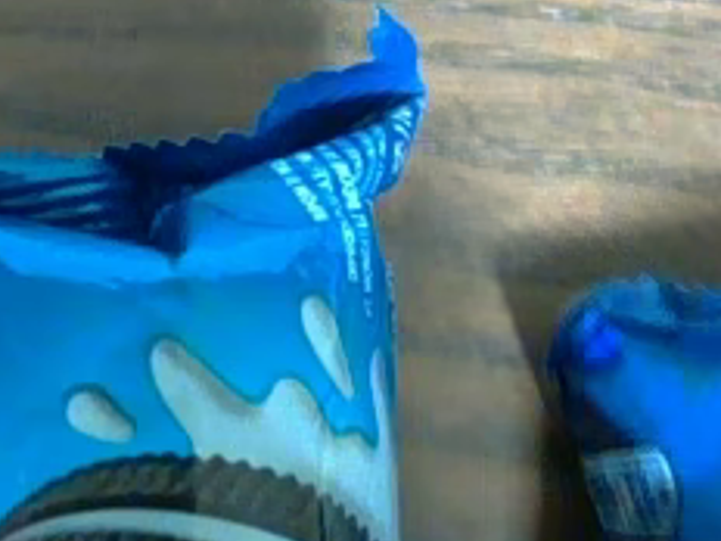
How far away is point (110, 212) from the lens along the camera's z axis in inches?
2.60

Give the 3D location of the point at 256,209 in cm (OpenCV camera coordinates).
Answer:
(-0.7, -0.4, 6.6)

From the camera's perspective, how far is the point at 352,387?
66 mm

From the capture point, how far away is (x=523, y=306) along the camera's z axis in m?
0.116

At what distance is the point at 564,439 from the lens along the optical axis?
11.5cm

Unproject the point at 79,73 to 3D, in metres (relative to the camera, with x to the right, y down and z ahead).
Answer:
(-0.030, -0.021, 0.106)

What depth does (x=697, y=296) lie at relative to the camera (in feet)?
0.347

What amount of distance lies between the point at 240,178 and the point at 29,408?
0.021 metres

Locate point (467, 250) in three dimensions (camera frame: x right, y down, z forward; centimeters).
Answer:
(1.1, -0.2, 11.6)

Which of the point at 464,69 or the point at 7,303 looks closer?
the point at 7,303

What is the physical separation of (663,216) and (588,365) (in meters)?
0.026

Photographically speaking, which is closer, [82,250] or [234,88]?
[82,250]

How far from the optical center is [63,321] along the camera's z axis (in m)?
0.061

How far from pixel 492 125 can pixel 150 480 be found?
0.072 meters

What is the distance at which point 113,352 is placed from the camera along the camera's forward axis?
6.0 centimetres

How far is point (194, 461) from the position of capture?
59mm

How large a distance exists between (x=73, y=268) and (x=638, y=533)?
61 millimetres

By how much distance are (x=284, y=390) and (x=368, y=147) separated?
0.021 meters

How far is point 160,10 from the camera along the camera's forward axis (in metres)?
0.109

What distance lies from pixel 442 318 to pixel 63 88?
48mm

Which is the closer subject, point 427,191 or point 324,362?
point 324,362
